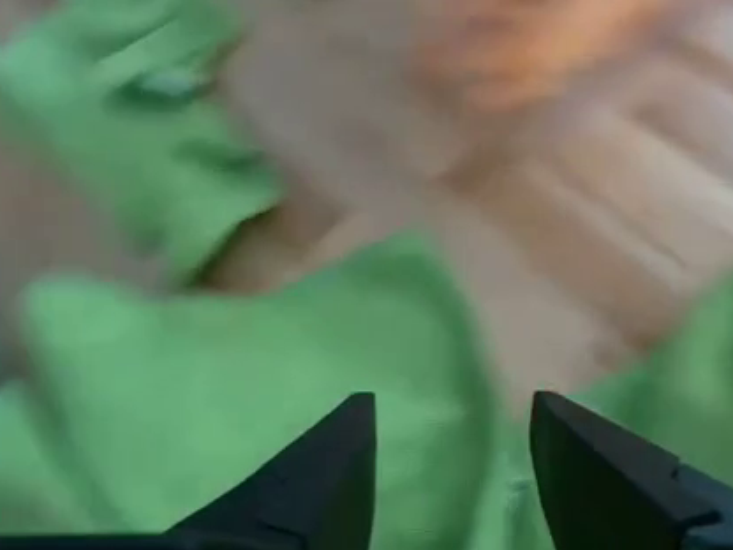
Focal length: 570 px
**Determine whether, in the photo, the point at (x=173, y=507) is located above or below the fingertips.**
In the photo, the point at (x=173, y=507) is below the fingertips.

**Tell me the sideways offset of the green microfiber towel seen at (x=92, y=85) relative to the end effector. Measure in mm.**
Maybe 174 mm left.

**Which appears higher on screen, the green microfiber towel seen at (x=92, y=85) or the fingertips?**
In the 2D image, the green microfiber towel seen at (x=92, y=85) appears higher than the fingertips.

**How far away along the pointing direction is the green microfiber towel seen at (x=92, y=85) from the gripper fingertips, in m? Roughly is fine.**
About 0.22 m along the axis.

